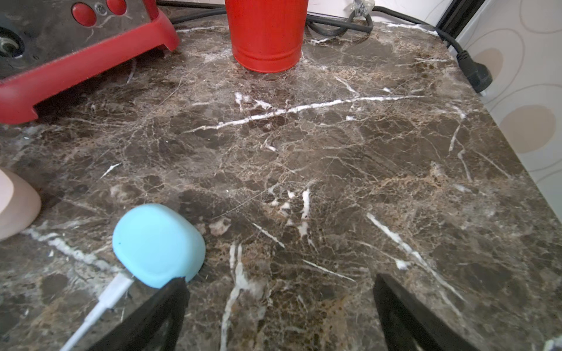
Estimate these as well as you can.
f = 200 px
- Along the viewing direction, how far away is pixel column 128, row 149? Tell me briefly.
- 18.2 cm from the camera.
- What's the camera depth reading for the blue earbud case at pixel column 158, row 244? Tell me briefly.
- Roughly 12.2 cm.
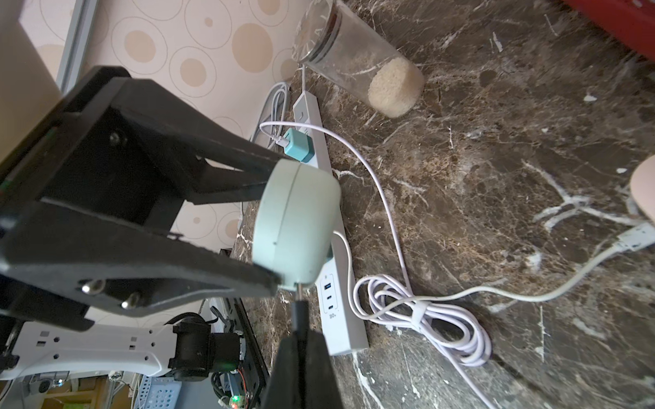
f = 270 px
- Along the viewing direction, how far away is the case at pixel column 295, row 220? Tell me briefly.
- 8.8 cm from the camera.
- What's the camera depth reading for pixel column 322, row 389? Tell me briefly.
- Roughly 7.0 cm.
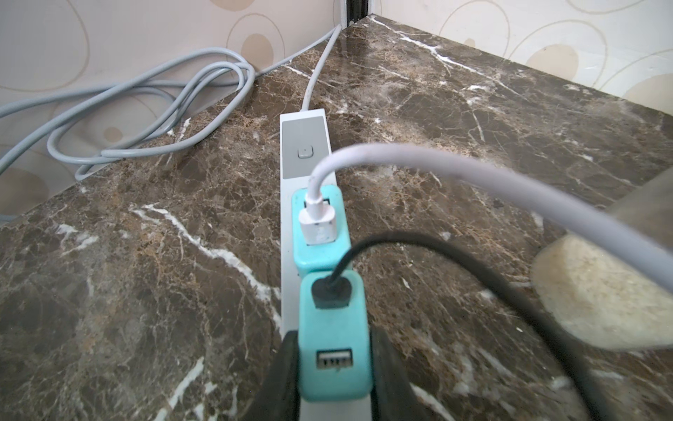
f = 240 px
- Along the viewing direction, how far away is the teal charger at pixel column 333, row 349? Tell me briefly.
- 8.2 cm from the camera.
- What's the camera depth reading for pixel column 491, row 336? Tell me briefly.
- Roughly 14.8 cm.
